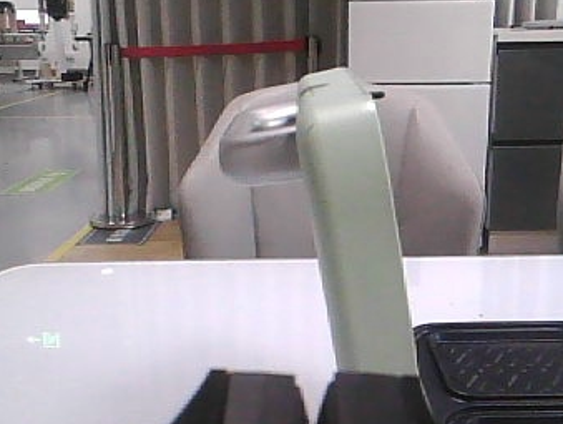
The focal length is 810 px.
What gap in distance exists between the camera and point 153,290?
0.857 m

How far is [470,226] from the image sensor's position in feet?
4.183

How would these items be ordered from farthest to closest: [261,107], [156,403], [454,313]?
[454,313] > [156,403] > [261,107]

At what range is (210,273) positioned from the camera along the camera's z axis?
35.70 inches

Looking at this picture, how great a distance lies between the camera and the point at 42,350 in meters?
0.709

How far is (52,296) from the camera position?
84.9cm

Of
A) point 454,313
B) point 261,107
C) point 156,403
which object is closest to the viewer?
point 261,107

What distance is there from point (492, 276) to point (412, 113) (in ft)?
1.812

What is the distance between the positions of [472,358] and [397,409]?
1.469ft

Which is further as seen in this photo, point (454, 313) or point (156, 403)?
point (454, 313)

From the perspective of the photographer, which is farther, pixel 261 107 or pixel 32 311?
pixel 32 311

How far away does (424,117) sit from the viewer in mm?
1366

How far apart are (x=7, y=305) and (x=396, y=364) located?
602 millimetres

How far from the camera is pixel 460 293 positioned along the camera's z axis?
821mm

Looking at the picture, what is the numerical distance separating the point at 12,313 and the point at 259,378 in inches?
29.27

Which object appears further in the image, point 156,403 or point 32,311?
point 32,311

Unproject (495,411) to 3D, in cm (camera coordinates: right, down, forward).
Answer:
(12.2, 11.4, 45.6)

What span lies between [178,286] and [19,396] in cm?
26.5

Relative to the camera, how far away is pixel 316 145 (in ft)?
1.001

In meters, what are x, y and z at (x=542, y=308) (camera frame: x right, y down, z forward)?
(0.251, 0.093, 0.773)

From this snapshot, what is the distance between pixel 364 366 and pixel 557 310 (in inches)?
20.00

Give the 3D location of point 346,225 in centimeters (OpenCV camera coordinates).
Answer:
(2.4, 0.5, 30.3)

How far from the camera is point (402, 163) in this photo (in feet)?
4.470
